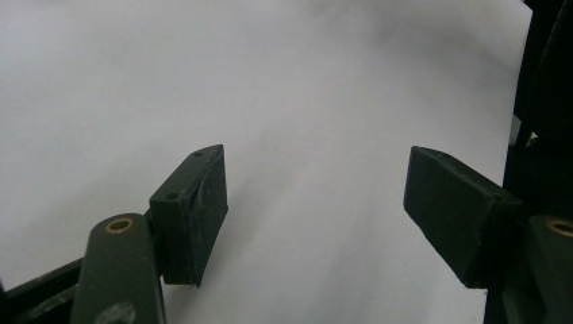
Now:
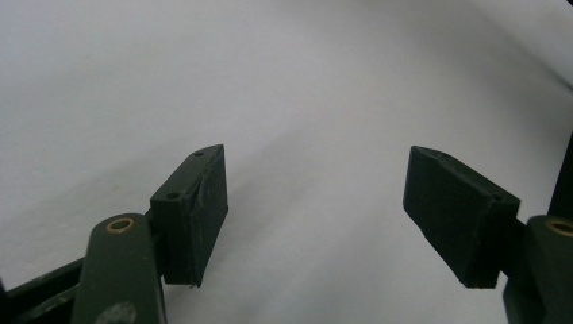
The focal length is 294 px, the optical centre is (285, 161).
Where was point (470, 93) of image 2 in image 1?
[394, 121]
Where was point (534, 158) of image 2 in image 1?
hidden
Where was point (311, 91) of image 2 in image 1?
hidden
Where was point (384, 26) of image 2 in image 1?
[277, 60]
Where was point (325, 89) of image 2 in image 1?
hidden
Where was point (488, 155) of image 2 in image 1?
hidden
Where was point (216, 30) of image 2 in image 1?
[16, 143]
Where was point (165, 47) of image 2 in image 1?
out of view
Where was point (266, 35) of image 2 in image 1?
[102, 126]
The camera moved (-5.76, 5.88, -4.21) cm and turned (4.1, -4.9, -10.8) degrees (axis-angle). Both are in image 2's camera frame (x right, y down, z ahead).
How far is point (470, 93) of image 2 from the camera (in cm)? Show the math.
Match in image 1: (394, 121)
Lens distortion: small
Without the rotation = (394, 121) rotated by (-4.1, 4.9, 10.8) degrees = (427, 165)
Shift in y = 165 - 93 = 72 px
Pixels from centre = 165 - 161 = 4 px
Depth = (focal length * move down - pixels from centre * move ahead) / shift = (294 * 5.88 - 4 * (-4.21)) / 72 = (1728.72 - (-16.84)) / 72 = 1745.56 / 72 = 24.2 cm
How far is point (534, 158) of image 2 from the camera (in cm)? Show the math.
Match in image 1: hidden, so can't triangulate
Estimated depth ≈ 23.6 cm
